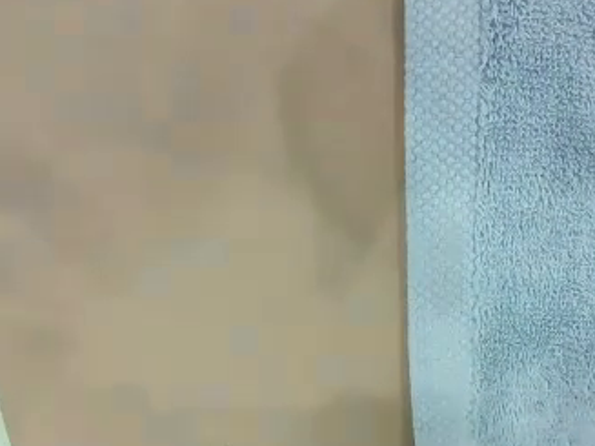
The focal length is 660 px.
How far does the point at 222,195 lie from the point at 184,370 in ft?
0.183

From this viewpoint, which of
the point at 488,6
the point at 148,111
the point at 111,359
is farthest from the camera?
the point at 111,359

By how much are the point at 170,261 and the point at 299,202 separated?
42 millimetres

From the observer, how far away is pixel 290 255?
181 mm

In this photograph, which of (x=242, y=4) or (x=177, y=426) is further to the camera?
(x=177, y=426)

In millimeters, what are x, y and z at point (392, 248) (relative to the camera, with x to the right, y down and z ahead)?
(25, 7, 175)

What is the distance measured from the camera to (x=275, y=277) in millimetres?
183

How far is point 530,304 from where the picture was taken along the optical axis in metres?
0.172

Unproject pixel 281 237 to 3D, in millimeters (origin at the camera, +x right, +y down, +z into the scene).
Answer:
(-5, 4, 180)

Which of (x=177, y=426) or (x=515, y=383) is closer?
(x=515, y=383)

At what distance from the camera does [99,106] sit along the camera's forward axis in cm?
18.0

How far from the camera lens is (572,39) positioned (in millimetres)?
153

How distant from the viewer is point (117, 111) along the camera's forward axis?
0.587 ft

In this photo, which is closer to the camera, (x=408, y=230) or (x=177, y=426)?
(x=408, y=230)

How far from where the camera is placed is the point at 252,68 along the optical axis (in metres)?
0.170

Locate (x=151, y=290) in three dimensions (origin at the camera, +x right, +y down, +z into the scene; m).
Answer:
(-0.043, 0.019, 0.191)

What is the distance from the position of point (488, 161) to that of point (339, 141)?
39 mm

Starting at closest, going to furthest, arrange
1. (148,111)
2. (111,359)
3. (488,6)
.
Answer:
(488,6) → (148,111) → (111,359)

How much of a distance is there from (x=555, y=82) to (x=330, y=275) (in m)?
0.079

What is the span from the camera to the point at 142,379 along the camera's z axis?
0.199 meters

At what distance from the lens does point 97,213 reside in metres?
0.188

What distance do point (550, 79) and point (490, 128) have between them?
0.020 metres

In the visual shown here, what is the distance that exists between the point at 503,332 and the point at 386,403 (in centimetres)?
4.0
